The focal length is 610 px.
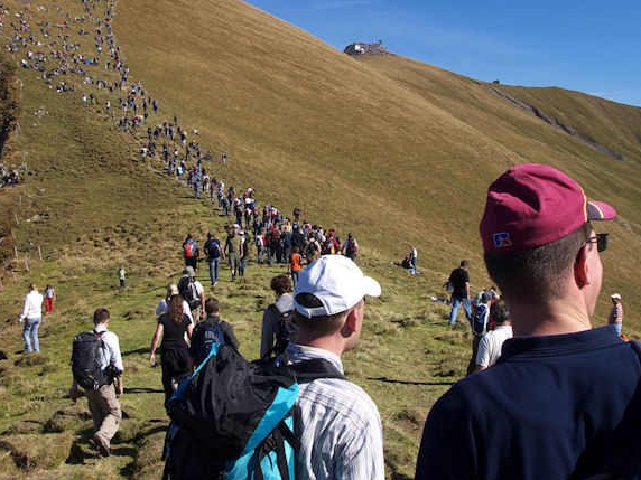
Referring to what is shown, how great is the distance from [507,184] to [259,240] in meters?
26.0

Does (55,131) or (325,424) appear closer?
(325,424)

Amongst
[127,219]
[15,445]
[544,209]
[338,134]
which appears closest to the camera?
[544,209]

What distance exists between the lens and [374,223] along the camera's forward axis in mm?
46263

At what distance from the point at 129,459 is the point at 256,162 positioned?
1648 inches

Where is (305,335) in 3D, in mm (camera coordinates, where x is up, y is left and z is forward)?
(-501, 87, 3357)

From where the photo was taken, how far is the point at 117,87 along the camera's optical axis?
55431mm

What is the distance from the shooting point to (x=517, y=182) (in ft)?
7.32

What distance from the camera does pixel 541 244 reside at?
2.14m

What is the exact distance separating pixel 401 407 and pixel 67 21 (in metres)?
68.8

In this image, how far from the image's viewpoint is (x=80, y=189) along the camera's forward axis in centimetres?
3924

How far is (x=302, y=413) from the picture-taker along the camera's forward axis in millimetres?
2950

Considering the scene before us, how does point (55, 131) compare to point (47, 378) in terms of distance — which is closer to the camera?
point (47, 378)

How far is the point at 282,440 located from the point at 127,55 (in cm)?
6892

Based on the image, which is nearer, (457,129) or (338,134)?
(338,134)

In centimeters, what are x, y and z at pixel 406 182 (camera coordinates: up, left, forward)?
(553, -804, 5850)

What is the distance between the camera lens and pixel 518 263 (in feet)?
7.15

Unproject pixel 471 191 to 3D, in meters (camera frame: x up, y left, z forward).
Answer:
(4.81, -14.47, 60.27)

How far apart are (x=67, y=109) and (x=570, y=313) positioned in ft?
172

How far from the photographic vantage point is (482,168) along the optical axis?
66.8 meters

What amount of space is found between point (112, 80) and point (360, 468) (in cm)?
5969

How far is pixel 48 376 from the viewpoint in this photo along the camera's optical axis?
1415cm

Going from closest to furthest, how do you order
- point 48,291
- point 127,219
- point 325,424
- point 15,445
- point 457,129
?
point 325,424, point 15,445, point 48,291, point 127,219, point 457,129
